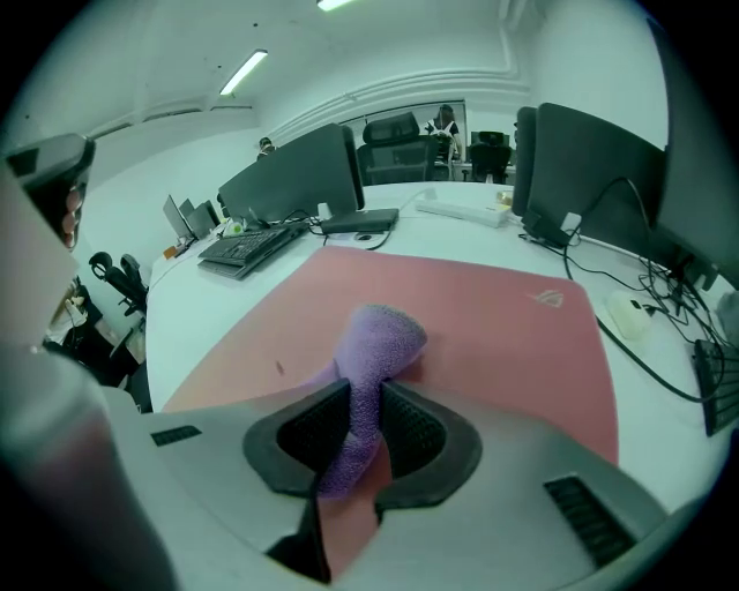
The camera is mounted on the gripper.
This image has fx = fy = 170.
Judging by depth only, is the purple cloth at (375, 345) nearer to the viewer than point (475, 324)? Yes
Distance from camera to point (440, 193): does it exceed 40 inches? No
What's the depth of point (501, 211) in this frame (inches)? No need to be exact. 12
How far back from the lens is point (519, 318) (inches)? No need to be exact. 6
